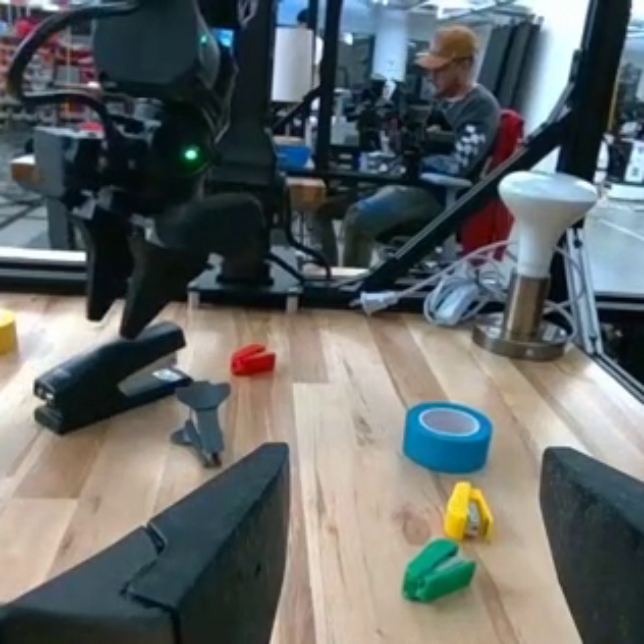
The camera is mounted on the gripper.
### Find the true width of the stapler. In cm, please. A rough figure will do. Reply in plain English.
Best guess: 5 centimetres.

